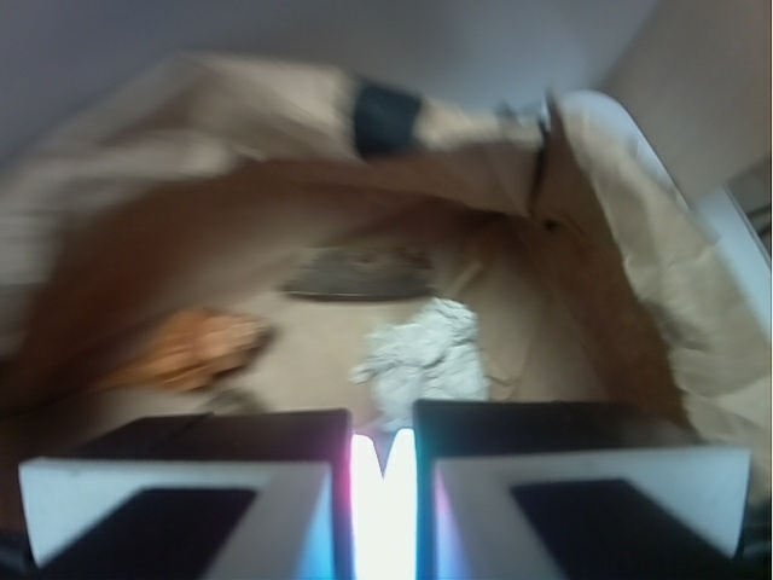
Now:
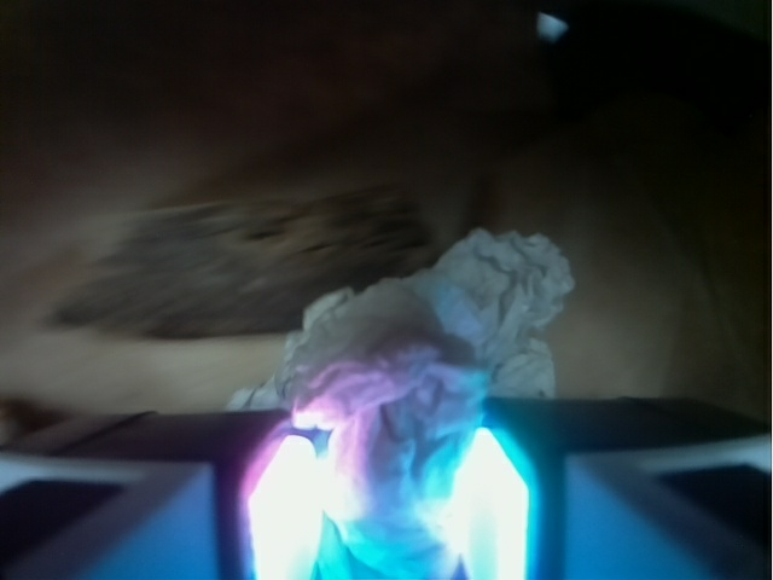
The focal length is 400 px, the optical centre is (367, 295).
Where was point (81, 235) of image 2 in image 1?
[258, 256]
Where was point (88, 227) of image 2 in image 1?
[261, 253]
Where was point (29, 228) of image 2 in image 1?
[236, 252]
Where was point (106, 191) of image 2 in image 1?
[271, 238]
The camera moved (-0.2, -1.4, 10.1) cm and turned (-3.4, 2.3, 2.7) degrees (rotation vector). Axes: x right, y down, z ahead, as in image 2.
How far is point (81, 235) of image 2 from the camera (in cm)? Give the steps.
In image 1: (258, 256)
Lens distortion: too large to triangulate
Depth ~ 7.4 cm
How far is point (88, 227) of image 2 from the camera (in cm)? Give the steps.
In image 1: (261, 253)
Lens distortion: too large to triangulate
Depth ~ 7.4 cm
